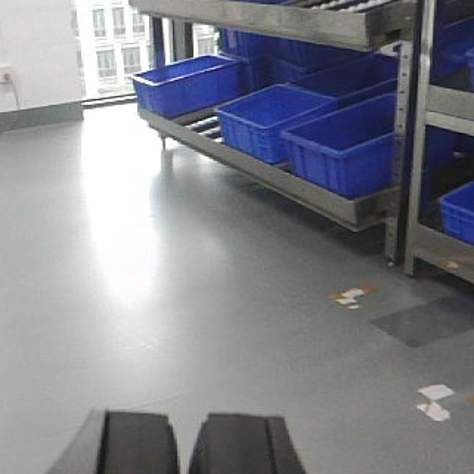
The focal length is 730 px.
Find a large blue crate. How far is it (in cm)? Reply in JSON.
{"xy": [189, 84], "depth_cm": 311.5}
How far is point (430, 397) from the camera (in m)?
1.623
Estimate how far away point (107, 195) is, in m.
2.981
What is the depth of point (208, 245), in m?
2.446
